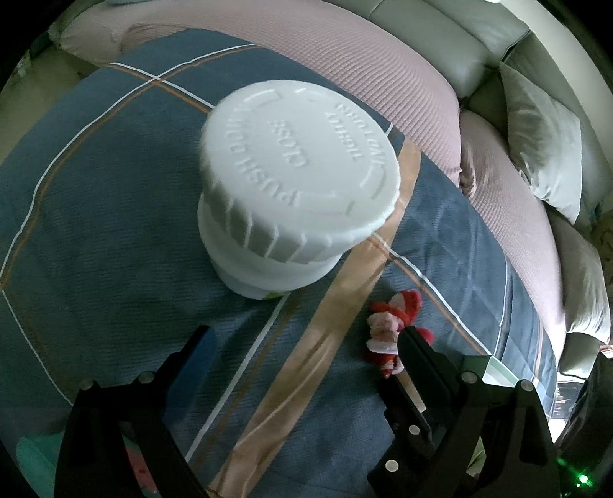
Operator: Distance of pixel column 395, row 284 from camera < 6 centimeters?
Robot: no
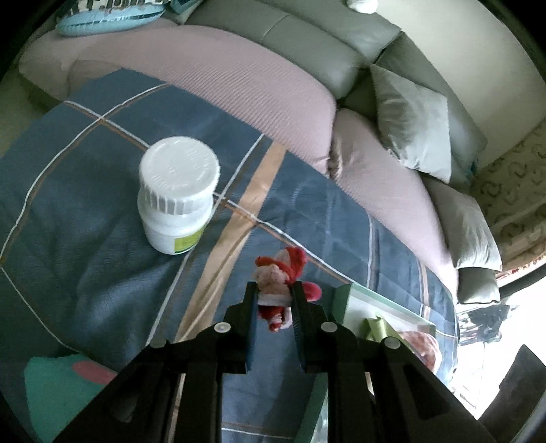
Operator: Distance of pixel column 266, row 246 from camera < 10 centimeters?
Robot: no
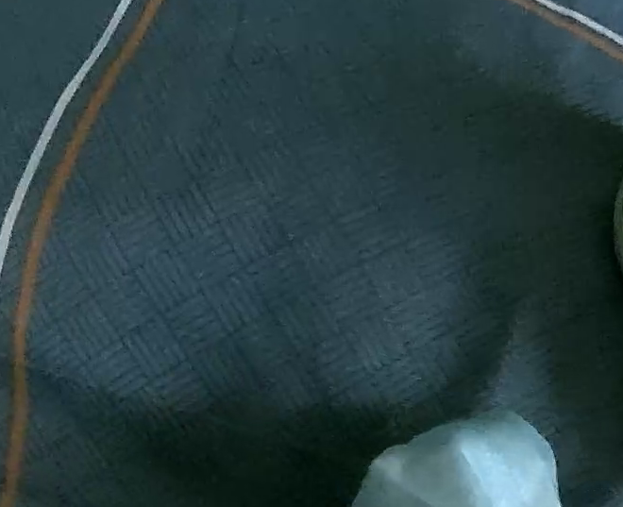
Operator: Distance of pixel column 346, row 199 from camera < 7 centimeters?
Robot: no
